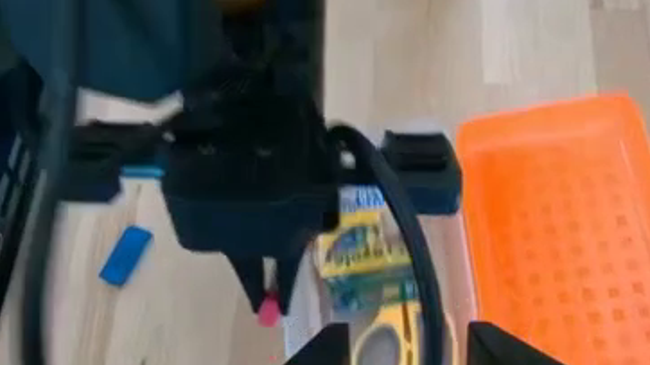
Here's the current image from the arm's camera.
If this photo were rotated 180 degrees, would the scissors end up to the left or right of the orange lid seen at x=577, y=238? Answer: right
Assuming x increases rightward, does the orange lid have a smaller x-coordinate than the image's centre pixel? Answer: no
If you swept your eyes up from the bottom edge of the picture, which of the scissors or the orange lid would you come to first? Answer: the scissors
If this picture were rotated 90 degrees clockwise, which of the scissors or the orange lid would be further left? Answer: the scissors
